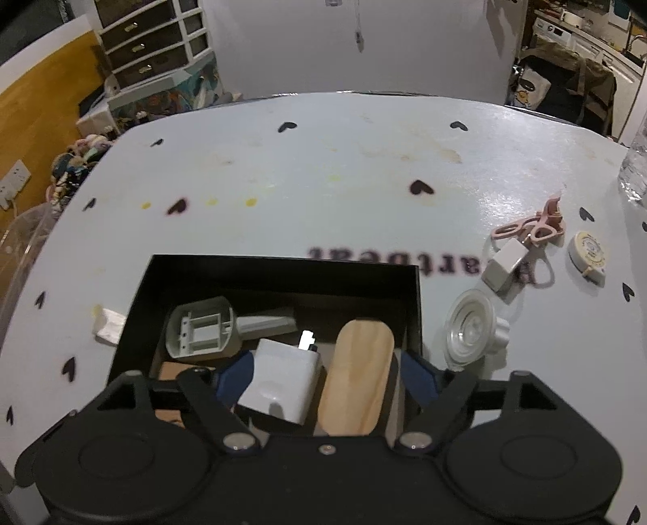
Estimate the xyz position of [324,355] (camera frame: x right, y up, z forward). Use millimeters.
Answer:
(-5, -57, 226)

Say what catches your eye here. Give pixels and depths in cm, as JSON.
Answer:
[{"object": "wooden block", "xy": [356, 375], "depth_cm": 19.1}, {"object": "small white plug cube", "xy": [505, 268], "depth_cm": 21.8}, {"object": "white charger", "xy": [285, 377], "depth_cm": 19.1}, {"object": "black box", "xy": [282, 266], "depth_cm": 19.8}, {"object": "round tape measure", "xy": [588, 252], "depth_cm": 23.3}]

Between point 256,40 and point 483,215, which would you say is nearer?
point 483,215

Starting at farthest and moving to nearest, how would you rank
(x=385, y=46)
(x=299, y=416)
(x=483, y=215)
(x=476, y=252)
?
(x=385, y=46), (x=483, y=215), (x=476, y=252), (x=299, y=416)

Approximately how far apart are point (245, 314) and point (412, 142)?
0.998ft

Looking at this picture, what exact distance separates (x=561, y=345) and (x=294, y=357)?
0.757 ft

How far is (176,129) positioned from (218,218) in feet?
0.987

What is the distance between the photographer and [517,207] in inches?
11.47

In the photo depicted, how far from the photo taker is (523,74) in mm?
734

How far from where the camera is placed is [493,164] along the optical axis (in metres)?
0.332

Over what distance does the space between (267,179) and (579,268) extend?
372 mm

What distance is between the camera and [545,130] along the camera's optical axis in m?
0.373

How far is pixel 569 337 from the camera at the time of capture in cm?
20.9

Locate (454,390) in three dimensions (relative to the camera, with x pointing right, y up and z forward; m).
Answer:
(0.035, -0.031, 0.077)

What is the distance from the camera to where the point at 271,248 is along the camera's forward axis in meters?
0.286

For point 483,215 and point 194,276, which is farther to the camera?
point 483,215

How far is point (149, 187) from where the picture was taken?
0.369m

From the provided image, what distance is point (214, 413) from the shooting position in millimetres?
65
